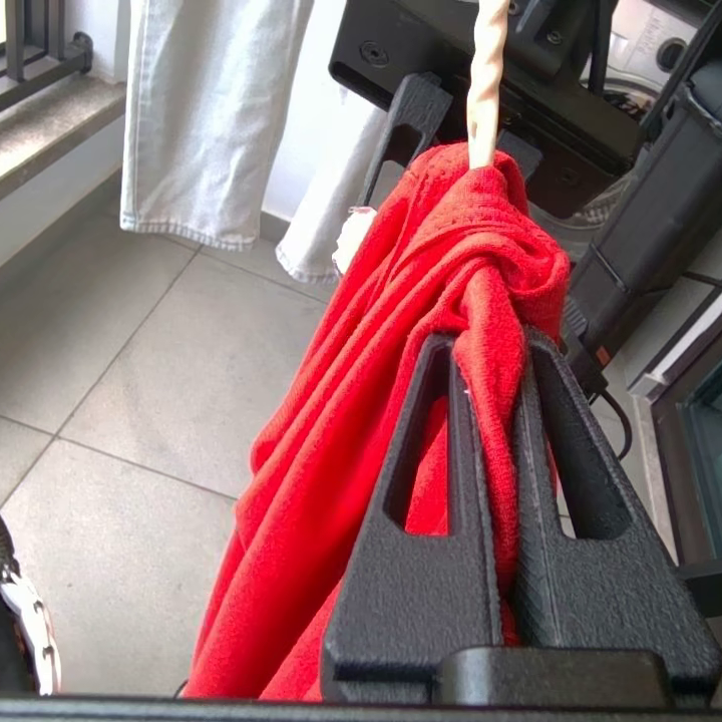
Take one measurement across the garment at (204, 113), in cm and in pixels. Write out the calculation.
Actual size ≈ 19.5 cm
Endpoints: (127, 101), (284, 127)
Size in pixels = √((284 − 127)² + (127 − 101)²) = 159 px
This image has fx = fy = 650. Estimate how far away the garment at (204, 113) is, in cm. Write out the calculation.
Depth = focal length × actual size ÷ size in pixels = 650 × 19.5 ÷ 159 = 79.7 cm
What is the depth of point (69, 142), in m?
1.24
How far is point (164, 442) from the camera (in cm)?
115.4
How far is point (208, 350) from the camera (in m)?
1.35
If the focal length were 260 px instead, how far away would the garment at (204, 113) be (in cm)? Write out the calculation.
Depth = focal length × actual size ÷ size in pixels = 260 × 19.5 ÷ 159 = 31.9 cm
